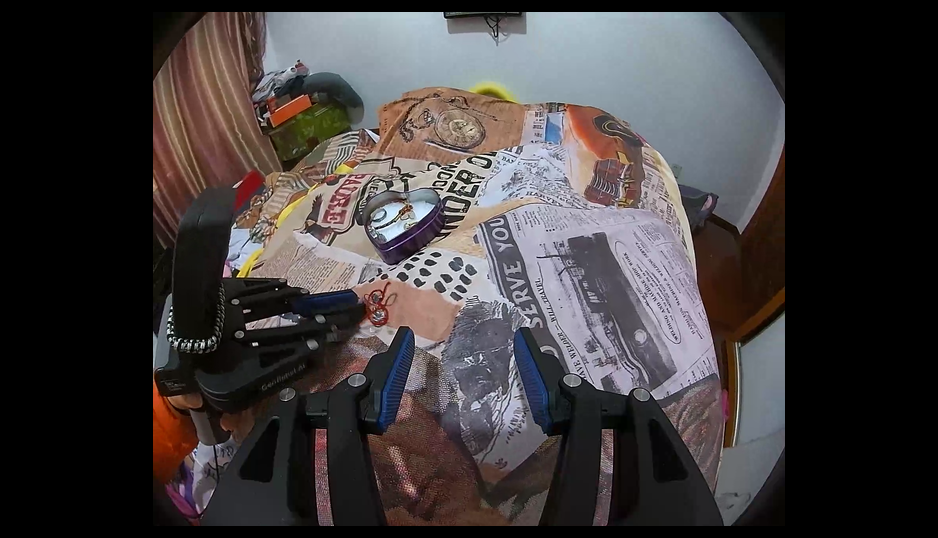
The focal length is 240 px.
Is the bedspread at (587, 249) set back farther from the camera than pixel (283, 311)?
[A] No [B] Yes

[B] Yes

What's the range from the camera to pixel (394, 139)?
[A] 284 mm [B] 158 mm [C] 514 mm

[C] 514 mm

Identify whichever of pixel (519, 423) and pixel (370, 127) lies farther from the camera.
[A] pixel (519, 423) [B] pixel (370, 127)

[B] pixel (370, 127)

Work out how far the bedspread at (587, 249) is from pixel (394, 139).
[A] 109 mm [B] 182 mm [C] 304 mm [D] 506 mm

[D] 506 mm

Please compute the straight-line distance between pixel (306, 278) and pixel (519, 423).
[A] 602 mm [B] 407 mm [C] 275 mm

[C] 275 mm

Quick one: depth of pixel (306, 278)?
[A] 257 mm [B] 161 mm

[A] 257 mm

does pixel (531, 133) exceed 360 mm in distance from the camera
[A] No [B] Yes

[B] Yes

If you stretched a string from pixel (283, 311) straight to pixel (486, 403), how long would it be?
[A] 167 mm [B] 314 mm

[A] 167 mm

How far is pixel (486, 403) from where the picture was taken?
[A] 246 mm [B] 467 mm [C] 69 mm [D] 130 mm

[D] 130 mm

